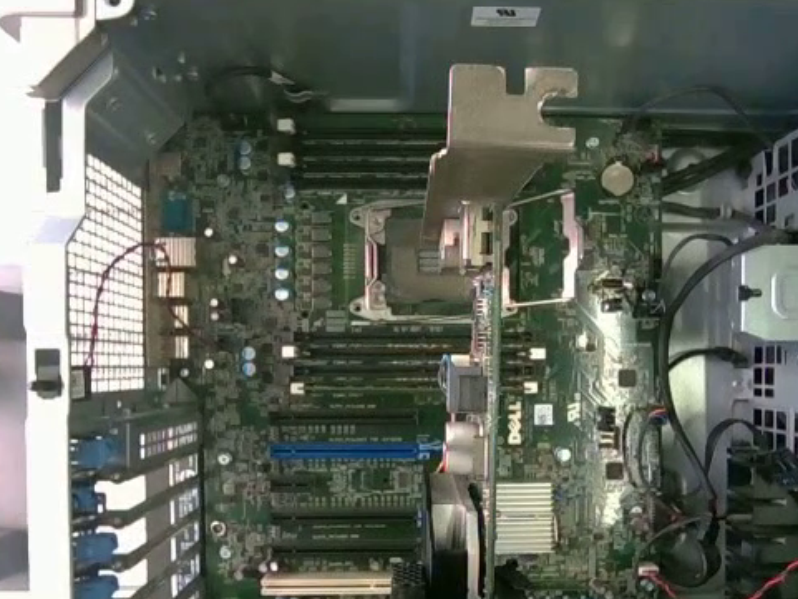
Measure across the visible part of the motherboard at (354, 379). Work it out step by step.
True size ≈ 29.1 cm
Edges: (184, 379), (654, 379)
Apparent size = 654 - 184 = 470 px
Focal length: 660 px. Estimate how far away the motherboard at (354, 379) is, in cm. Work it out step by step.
Distance = focal length · true size / apparent size = 660 · 29.1 / 470 = 40.9 cm
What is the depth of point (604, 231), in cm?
40.5
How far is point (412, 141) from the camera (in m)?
0.399
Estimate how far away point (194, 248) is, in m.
0.372
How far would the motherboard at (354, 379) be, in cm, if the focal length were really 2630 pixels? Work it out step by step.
Distance = focal length · true size / apparent size = 2630 · 29.1 / 470 = 162.8 cm
